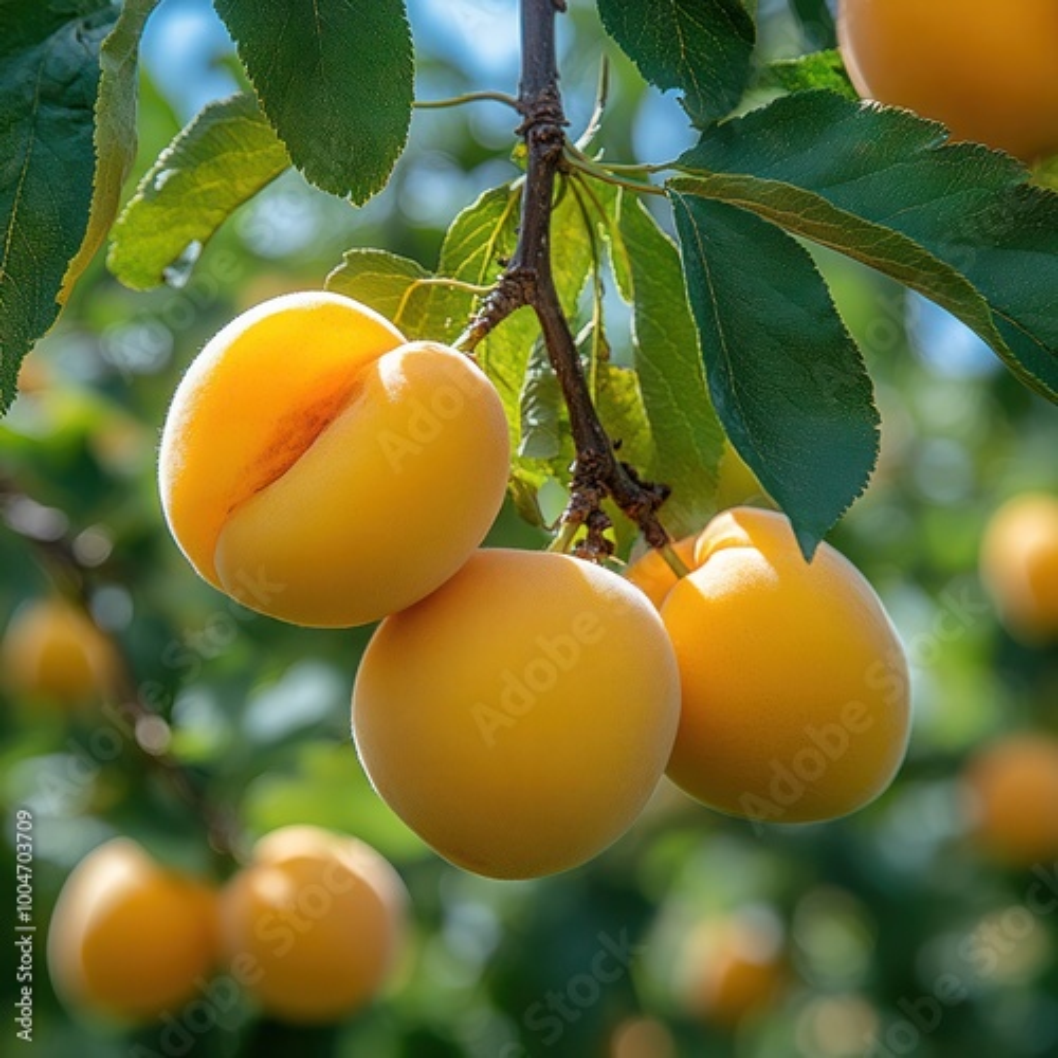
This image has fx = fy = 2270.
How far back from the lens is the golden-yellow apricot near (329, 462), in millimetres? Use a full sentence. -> From the lens, the golden-yellow apricot near (329, 462) is about 301 millimetres away.
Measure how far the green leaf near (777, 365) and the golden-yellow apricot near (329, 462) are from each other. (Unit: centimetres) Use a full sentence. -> The green leaf near (777, 365) and the golden-yellow apricot near (329, 462) are 6.5 centimetres apart.
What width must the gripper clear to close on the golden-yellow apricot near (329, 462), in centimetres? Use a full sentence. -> For the golden-yellow apricot near (329, 462), the width is 4.6 centimetres.
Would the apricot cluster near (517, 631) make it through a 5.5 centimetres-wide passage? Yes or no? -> No
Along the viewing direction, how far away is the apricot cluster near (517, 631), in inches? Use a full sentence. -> The estimated depth of the apricot cluster near (517, 631) from the camera is 12.1 inches.
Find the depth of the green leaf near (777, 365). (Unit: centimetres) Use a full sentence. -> The camera sees the green leaf near (777, 365) at a depth of 31.7 centimetres.
